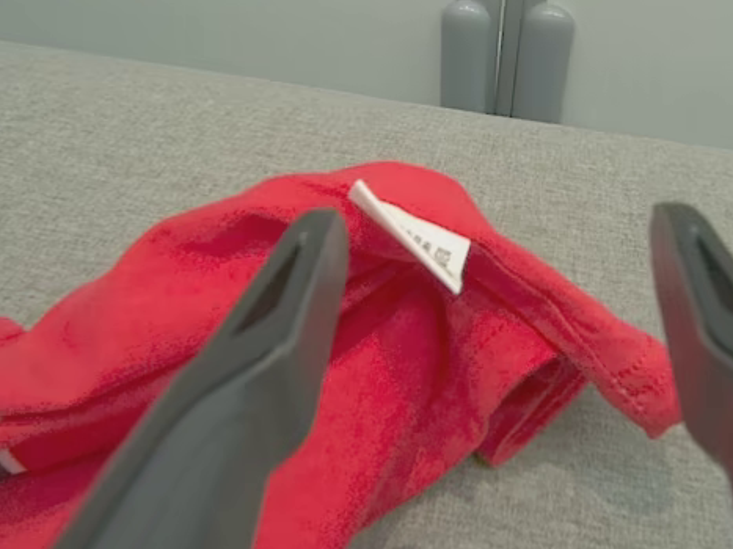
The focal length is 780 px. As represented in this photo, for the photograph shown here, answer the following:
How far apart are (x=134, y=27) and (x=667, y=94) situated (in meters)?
0.428

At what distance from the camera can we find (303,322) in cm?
9.1

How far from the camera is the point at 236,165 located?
11.23 inches

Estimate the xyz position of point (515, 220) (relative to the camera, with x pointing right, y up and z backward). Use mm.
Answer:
(52, 18, -265)

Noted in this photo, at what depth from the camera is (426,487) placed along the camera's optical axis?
19.9cm

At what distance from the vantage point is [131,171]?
28.4 centimetres

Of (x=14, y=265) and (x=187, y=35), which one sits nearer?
(x=14, y=265)

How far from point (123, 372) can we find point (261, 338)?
0.097 meters

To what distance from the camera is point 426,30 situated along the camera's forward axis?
0.568 metres

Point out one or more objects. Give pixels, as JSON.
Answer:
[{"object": "small white label", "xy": [412, 231]}]

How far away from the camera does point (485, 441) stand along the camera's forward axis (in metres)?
0.204

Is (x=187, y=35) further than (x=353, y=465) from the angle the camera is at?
Yes

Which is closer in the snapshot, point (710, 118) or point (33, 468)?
point (33, 468)

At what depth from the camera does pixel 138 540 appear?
0.070 m

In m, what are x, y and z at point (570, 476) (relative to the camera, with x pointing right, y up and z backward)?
(0.053, -0.052, -0.203)

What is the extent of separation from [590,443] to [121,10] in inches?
21.46

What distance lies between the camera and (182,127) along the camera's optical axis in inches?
11.85

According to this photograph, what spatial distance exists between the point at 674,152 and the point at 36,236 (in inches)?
9.25
